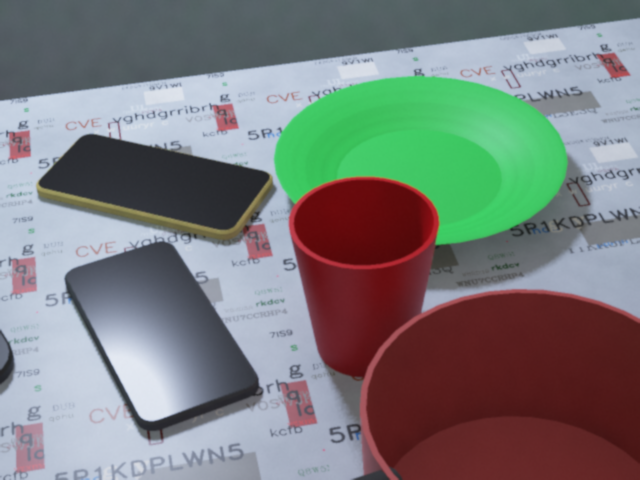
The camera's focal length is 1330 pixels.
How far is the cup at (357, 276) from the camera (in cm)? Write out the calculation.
Real span: about 7.7 cm
Endpoints: (303, 289), (431, 259)
Span in pixels = sqrt((431 - 303)^2 + (289 - 259)^2) = 131 px
Depth = focal length * real span / span in pixels = 1330 * 7.7 / 131 = 78.2 cm
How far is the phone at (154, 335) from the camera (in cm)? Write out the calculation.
Real span: about 7.6 cm
Endpoints: (105, 361), (212, 306)
Span in pixels = sqrt((212 - 105)^2 + (361 - 306)^2) = 120 px
Depth = focal length * real span / span in pixels = 1330 * 7.6 / 120 = 84.2 cm
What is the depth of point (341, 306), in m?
0.750
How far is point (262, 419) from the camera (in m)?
0.769
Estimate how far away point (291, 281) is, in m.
0.864
